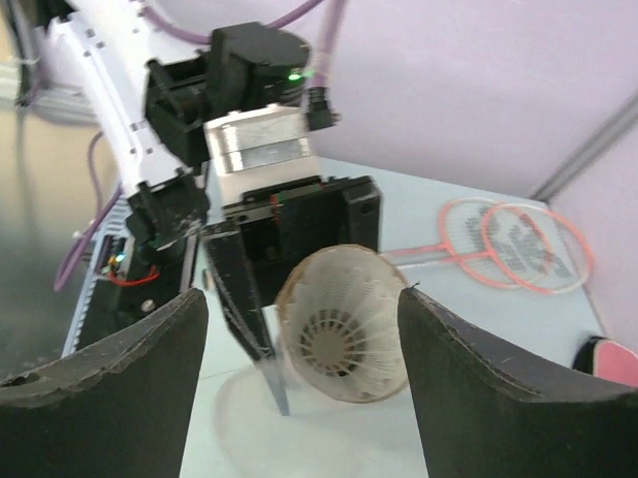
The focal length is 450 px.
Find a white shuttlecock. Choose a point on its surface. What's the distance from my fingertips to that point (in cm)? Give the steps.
Where the fingertips would meet: at (299, 296), depth ≈ 14.9 cm
White shuttlecock: at (345, 284), depth ≈ 20.4 cm
Forward = object depth - fingertip depth = 20.4 - 14.9 = 5.5 cm
Right of the fingertips ≈ 2.1 cm
Down from the fingertips ≈ 0.1 cm
Straight-line distance = sqrt(forward^2 + right^2 + down^2) = sqrt(5.5^2 + 2.1^2 + 0.1^2) = 5.9 cm
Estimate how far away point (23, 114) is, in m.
0.699
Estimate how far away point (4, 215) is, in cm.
58.9
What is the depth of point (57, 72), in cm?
72.3
